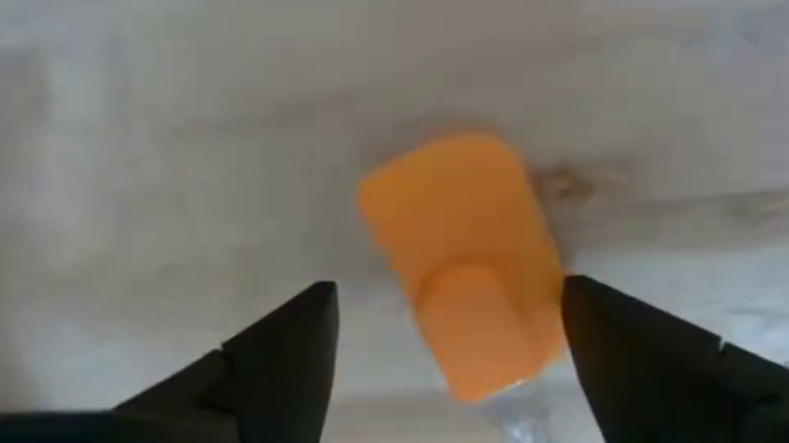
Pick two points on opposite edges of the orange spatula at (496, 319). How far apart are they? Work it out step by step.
Physical size ≈ 3.0 cm
Opposite edges: (432, 351), (562, 287)
Apparent size = sqrt((562 - 432)^2 + (351 - 287)^2) = 145 px
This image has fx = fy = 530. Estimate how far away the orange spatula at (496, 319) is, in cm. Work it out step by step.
Depth = focal length * physical size / apparent size = 530 * 3.0 / 145 = 11.0 cm
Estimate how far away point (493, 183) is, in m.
0.100
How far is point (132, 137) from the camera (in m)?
0.107
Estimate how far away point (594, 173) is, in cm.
10.5
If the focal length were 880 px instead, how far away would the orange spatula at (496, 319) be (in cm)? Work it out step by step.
Depth = focal length * physical size / apparent size = 880 * 3.0 / 145 = 18.2 cm
